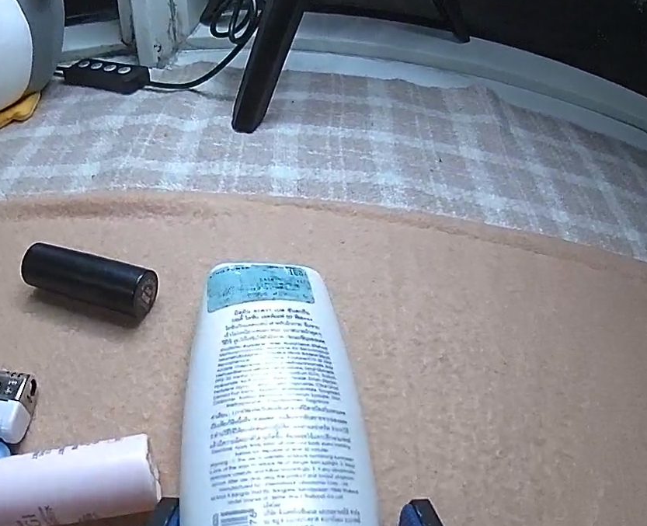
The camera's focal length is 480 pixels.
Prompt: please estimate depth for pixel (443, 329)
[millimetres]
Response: About 161 millimetres

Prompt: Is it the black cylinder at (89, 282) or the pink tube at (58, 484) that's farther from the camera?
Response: The black cylinder

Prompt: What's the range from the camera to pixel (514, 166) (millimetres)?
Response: About 247 millimetres

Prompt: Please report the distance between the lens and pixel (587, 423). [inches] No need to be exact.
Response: About 6 inches

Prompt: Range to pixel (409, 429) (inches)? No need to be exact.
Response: About 5 inches

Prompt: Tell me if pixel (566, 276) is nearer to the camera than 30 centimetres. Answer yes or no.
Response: Yes

